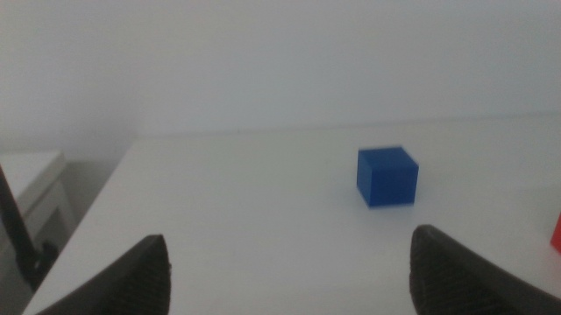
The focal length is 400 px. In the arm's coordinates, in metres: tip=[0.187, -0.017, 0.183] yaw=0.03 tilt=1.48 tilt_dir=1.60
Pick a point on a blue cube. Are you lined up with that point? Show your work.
Blue cube: at (387, 176)
Going straight down, the gripper lands: below the picture
Offset right in the picture: about 0.109 m
Offset up in the picture: about 0.277 m
Picture right, in the arm's axes = (cos(yaw), sin(yaw)) = (cos(0.03), sin(0.03)) = (1.000, 0.030)
Picture up, in the arm's axes = (-sin(yaw), cos(yaw)) = (-0.030, 1.000)
Move = offset right * picture right + offset up * picture up = 0.109 * (1.000, 0.030) + 0.277 * (-0.030, 1.000) = (0.101, 0.280) m
Target = tip + move = (0.187, -0.017) + (0.101, 0.280) = (0.288, 0.263) m
Length of the move = sqrt(0.101^2 + 0.280^2) = 0.298 m
Lined up (within 0.02 m)? 0.298 >= 0.02, so no
